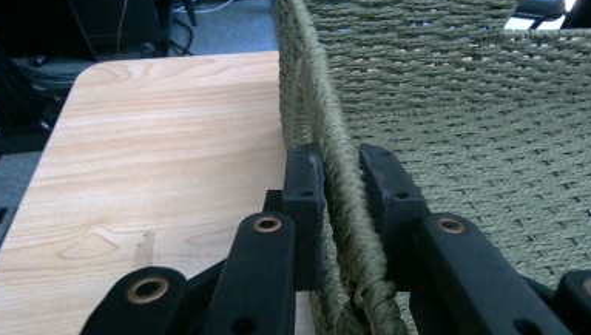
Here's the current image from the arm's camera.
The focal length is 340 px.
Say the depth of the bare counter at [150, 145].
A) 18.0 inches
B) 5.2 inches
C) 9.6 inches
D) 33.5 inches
C

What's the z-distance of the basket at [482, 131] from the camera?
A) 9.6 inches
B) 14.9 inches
A

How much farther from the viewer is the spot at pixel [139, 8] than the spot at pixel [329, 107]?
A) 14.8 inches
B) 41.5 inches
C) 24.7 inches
B

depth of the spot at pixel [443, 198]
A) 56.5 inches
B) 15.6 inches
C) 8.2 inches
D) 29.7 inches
C

